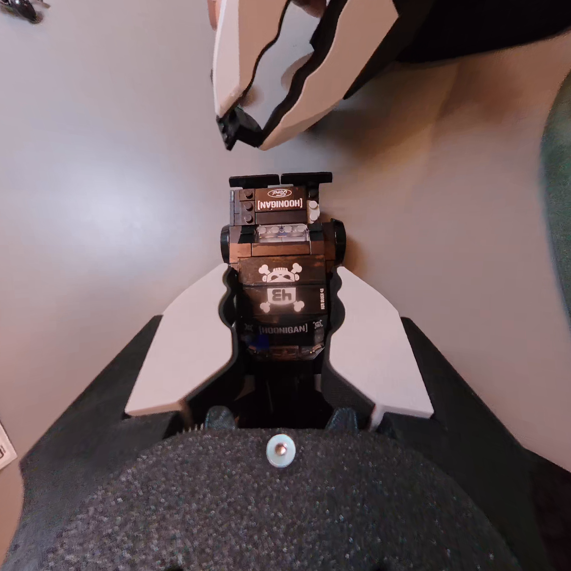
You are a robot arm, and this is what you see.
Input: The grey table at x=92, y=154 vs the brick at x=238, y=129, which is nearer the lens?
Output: The brick
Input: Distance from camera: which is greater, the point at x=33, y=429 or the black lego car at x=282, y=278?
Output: The point at x=33, y=429
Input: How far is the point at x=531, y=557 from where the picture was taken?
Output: 4.0 cm
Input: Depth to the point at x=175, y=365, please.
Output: 7.1 cm
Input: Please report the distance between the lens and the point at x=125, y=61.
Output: 19.9 cm
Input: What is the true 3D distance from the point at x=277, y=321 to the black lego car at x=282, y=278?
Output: 2.3 cm
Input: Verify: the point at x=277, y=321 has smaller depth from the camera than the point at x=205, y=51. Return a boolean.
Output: True
